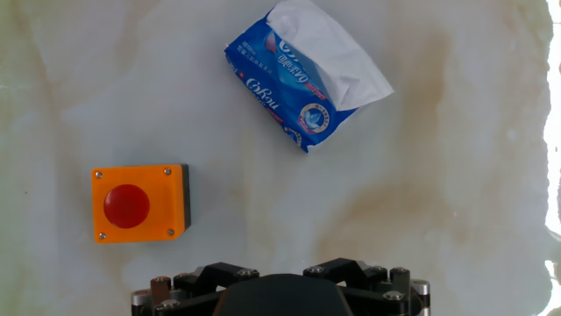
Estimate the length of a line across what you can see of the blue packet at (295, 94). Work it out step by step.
Physical size ≈ 13.0 cm
Endpoints: (240, 35), (332, 133)
Apparent size = √((332 − 240)² + (133 − 35)²) = 134 px
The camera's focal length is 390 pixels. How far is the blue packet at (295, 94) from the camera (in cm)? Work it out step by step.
Depth = focal length × physical size ÷ apparent size = 390 × 13.0 ÷ 134 = 37.8 cm
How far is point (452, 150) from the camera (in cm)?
43.8
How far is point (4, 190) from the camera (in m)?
0.433
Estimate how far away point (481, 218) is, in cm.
43.9
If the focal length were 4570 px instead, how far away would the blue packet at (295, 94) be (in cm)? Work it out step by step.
Depth = focal length × physical size ÷ apparent size = 4570 × 13.0 ÷ 134 = 443.4 cm
